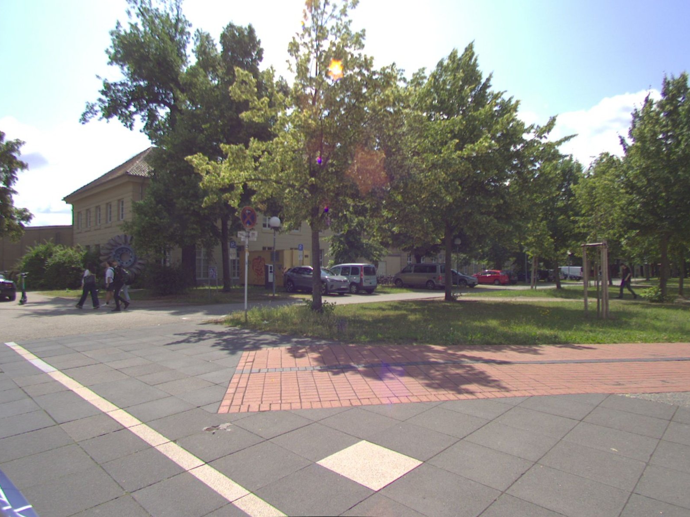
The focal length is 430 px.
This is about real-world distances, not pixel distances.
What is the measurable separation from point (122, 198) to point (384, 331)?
2821cm

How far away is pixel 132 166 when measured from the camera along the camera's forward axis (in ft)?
109

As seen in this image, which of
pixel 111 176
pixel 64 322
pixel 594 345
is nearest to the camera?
pixel 594 345

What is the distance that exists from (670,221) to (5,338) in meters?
22.4

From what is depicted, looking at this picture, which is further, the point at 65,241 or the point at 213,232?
the point at 65,241

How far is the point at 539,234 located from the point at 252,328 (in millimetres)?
8812

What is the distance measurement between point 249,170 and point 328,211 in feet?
9.08

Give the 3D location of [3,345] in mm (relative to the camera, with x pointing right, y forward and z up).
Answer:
(-6745, 8255, -1669)

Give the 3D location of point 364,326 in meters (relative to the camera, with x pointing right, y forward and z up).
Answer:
(0.48, 10.50, -1.60)

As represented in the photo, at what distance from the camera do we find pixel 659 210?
62.4 ft

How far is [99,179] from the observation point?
39.1m

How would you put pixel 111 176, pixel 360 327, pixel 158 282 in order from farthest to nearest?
pixel 111 176 → pixel 158 282 → pixel 360 327

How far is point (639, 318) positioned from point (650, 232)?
9.16 meters

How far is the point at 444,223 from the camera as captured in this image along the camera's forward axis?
17.0m

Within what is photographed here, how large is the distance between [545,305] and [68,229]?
133 feet

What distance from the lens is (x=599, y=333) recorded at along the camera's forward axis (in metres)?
9.20

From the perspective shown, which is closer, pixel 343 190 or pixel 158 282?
pixel 343 190

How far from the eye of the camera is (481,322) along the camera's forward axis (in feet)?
36.6

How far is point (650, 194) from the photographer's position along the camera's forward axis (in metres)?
16.8

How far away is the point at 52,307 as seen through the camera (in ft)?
55.4

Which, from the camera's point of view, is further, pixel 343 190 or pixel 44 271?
pixel 44 271

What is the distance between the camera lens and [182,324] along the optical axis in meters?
11.0

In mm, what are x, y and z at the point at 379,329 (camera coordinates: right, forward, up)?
(773, 9769, -1565)
